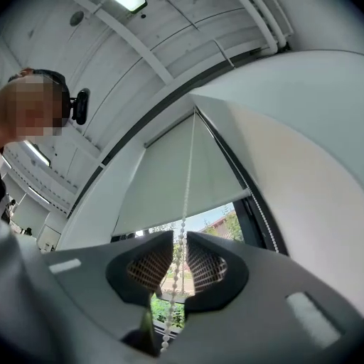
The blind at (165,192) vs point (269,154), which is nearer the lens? point (269,154)
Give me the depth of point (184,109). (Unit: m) 0.974
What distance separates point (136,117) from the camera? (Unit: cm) 108.5
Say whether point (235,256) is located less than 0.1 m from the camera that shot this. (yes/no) yes
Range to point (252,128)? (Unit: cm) 10.8
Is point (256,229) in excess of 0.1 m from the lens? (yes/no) yes
